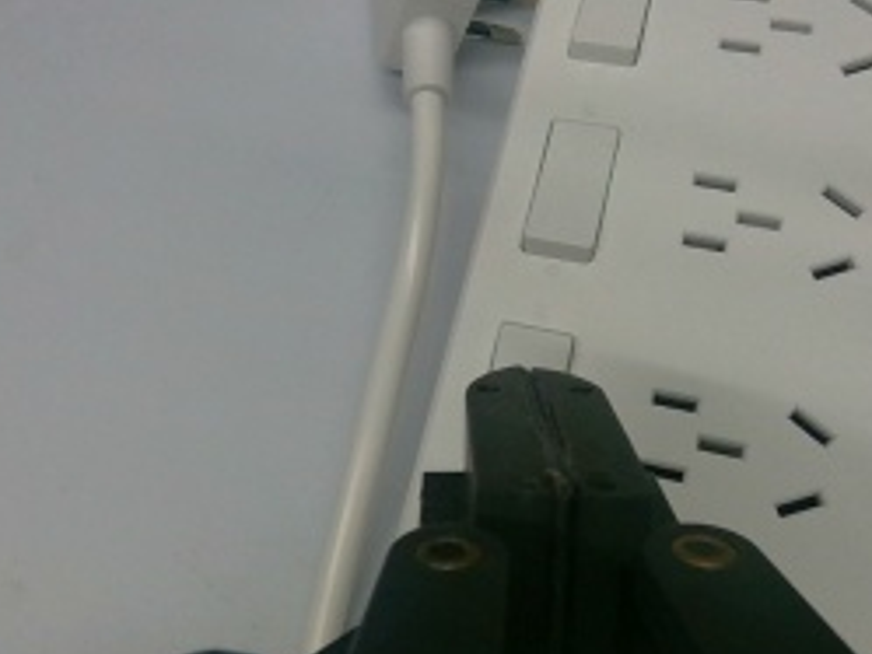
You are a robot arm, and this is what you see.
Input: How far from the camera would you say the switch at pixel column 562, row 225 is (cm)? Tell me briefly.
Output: Somewhere near 14.3 centimeters.
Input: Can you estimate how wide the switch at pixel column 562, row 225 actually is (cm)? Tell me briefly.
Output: Best guess: 1.3 centimeters.
